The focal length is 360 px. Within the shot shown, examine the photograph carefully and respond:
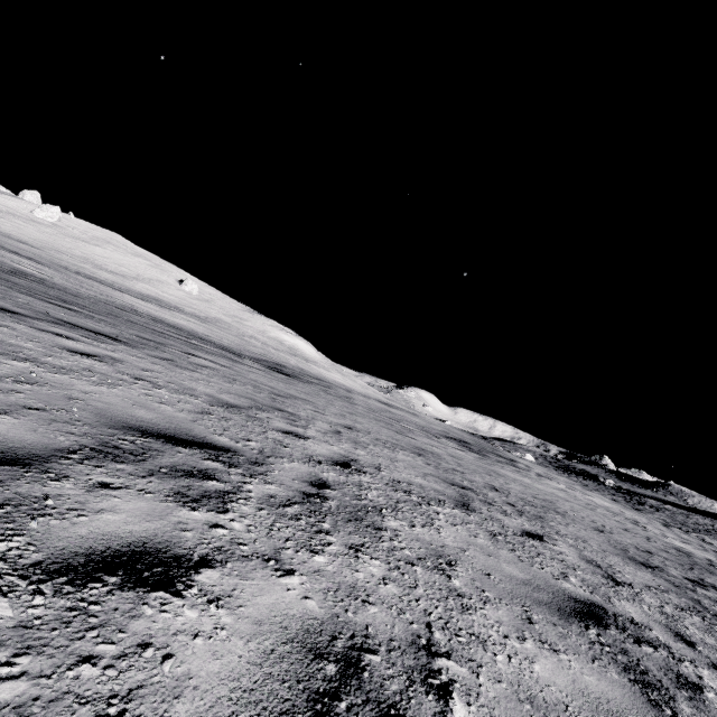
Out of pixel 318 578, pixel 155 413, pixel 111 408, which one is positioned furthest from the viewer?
pixel 155 413

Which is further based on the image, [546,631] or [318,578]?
[546,631]

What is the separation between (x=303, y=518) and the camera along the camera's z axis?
284 cm

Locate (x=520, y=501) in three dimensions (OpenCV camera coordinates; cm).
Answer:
(407, 359, 901)

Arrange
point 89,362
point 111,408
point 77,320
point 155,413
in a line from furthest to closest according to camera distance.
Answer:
point 77,320 → point 89,362 → point 155,413 → point 111,408

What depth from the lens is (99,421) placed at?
9.99 feet

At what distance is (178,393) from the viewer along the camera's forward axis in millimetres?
5230

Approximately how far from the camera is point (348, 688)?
4.75 feet

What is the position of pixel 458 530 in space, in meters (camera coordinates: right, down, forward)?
(1.20, 2.05, 4.27)

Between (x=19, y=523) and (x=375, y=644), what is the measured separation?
173cm

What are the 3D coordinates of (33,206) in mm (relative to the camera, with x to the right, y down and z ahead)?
(-57476, -26809, 63312)

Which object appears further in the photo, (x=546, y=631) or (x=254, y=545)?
(x=546, y=631)

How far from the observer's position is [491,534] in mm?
4684

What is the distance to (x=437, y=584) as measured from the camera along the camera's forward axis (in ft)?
8.77

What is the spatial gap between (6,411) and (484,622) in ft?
11.9

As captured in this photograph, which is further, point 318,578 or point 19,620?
point 318,578

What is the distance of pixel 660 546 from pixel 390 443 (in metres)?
10.9

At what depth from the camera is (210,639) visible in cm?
141

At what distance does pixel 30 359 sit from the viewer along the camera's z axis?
3965 mm

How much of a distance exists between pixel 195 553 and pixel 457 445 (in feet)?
72.6

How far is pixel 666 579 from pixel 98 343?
11.3 meters

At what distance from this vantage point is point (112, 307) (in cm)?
1655

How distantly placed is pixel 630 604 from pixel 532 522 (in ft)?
8.61
